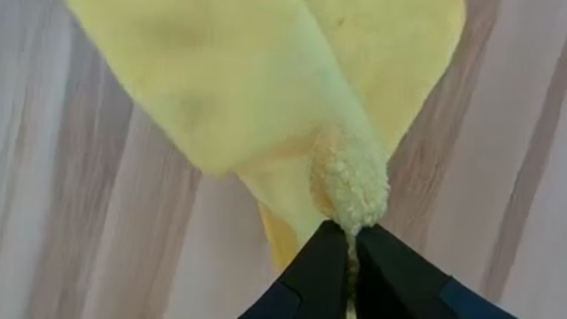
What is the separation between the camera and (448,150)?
0.27 metres

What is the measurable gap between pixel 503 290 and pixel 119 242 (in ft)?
0.75

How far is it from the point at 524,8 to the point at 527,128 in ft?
0.22

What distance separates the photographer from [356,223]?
10.1cm

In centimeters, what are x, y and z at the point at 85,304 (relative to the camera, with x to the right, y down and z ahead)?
(-11.0, 8.1, 27.1)

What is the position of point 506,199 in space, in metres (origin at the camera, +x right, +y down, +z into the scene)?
(0.132, 0.024, 0.279)

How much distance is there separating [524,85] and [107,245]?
25.1 cm

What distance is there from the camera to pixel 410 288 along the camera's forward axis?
0.07 m

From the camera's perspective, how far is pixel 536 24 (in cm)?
26.4

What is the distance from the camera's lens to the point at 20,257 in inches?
10.39

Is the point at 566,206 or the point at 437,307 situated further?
the point at 566,206

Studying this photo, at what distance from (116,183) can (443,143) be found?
18.2cm

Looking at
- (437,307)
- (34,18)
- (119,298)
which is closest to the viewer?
(437,307)

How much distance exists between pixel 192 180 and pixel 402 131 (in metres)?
0.12

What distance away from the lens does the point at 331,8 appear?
0.811 ft

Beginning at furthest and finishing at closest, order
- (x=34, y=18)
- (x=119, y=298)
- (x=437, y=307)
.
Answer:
1. (x=119, y=298)
2. (x=34, y=18)
3. (x=437, y=307)

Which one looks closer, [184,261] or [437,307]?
[437,307]

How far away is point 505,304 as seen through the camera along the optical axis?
0.951 feet

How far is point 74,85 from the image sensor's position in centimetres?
25.2

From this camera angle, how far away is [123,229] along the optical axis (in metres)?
0.27

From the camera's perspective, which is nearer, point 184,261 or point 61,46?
point 61,46

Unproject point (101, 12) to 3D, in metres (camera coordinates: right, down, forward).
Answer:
(-0.088, -0.071, 0.235)

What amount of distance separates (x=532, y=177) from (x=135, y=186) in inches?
8.95
